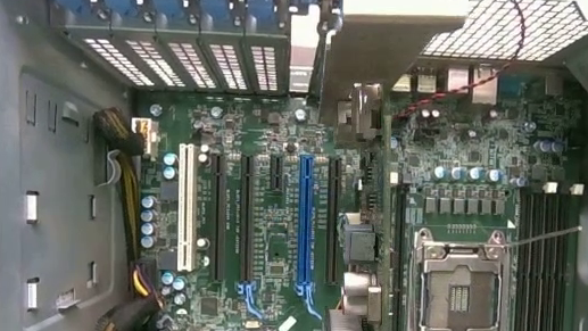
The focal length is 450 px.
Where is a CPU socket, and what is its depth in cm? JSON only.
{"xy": [457, 303], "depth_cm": 33.0}
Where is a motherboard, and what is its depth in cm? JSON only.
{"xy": [256, 198], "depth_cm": 31.8}
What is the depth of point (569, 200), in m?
0.332
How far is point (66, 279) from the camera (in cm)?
22.6
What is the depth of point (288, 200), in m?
0.320
